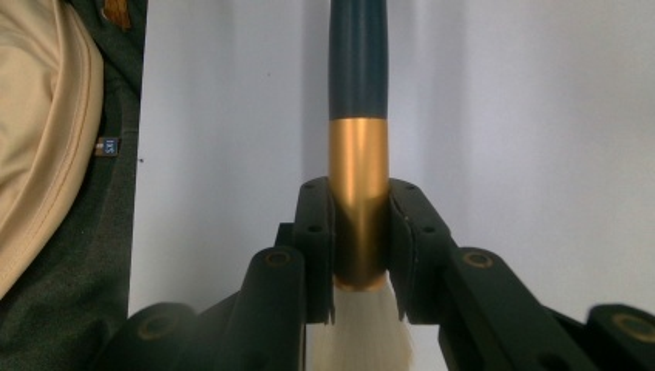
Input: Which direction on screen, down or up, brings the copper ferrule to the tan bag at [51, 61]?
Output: up
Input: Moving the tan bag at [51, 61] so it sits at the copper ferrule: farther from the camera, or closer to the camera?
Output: closer
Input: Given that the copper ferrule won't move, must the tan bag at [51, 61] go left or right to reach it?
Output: right
